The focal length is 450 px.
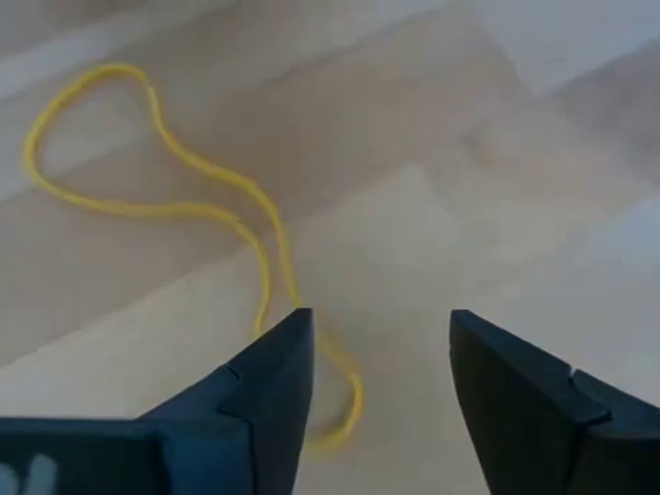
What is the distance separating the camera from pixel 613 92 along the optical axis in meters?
0.15

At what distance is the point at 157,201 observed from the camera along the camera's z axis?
0.14m

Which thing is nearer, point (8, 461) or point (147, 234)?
point (8, 461)

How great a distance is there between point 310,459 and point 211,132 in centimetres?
10.6

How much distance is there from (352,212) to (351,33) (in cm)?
6.4

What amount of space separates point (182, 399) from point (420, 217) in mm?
100

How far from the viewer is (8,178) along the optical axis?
0.14 m

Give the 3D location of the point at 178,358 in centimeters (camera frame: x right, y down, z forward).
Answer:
(-4.5, 3.3, 13.2)

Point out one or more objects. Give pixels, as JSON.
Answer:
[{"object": "yellow rubber band", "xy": [158, 206]}]

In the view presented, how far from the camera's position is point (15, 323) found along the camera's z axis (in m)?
0.13

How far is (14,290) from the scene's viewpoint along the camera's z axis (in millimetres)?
133

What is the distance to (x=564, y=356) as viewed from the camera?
13.7cm

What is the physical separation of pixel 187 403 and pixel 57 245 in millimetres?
102

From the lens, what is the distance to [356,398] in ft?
0.43

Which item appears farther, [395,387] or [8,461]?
[395,387]

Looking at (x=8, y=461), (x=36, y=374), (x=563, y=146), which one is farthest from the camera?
(x=563, y=146)

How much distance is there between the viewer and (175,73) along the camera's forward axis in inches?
5.85

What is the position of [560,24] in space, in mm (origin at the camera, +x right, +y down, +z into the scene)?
(82, -80, 159)
